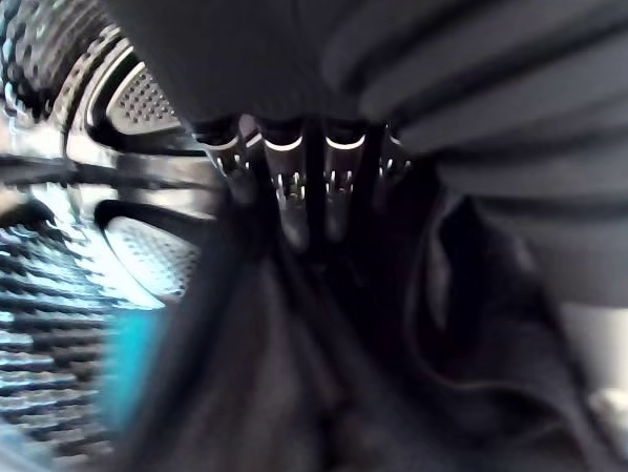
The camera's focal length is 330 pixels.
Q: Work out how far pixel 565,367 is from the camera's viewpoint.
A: 7.4cm
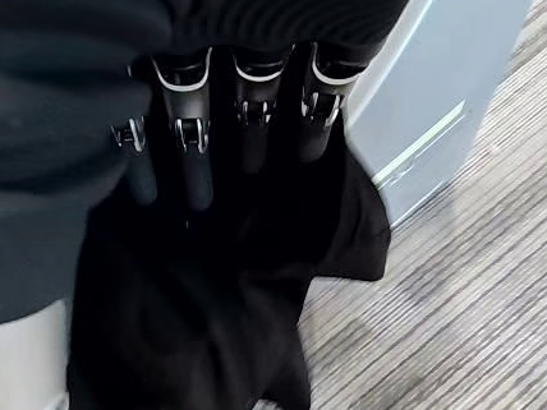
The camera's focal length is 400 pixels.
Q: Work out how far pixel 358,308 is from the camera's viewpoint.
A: 38.1cm
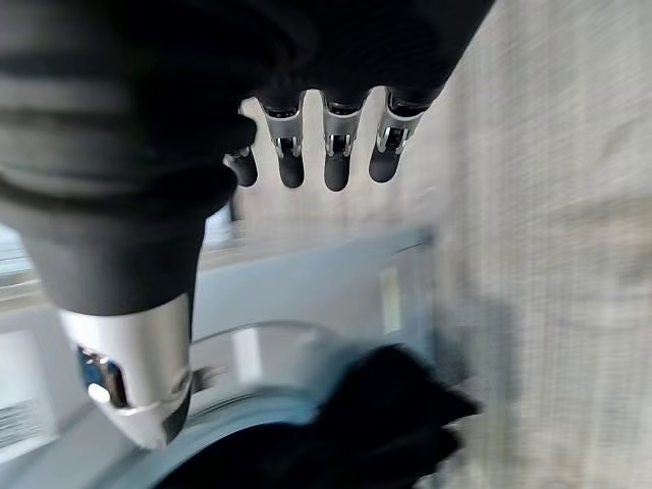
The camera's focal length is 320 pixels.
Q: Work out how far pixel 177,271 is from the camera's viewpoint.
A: 6.3cm
